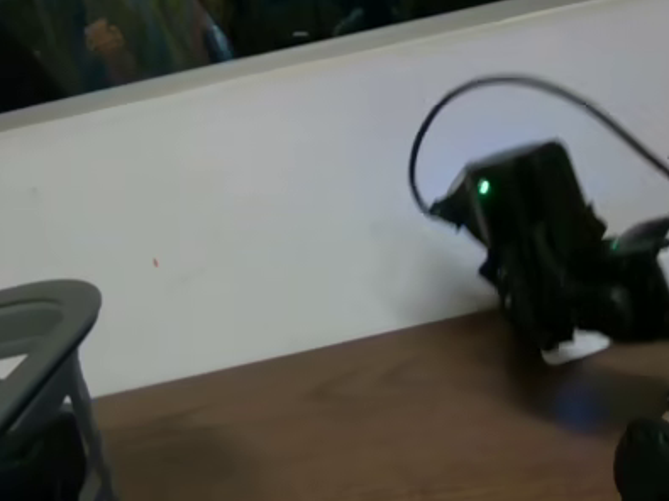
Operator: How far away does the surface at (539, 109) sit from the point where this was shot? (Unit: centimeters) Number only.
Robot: 63.8
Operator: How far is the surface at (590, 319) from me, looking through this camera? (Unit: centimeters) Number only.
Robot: 34.5
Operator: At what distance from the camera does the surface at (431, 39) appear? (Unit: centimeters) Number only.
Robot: 60.3
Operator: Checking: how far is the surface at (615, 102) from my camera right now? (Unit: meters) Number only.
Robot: 0.641
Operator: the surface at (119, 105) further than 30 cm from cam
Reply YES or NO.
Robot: YES
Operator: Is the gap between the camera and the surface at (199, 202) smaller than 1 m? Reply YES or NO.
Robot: YES
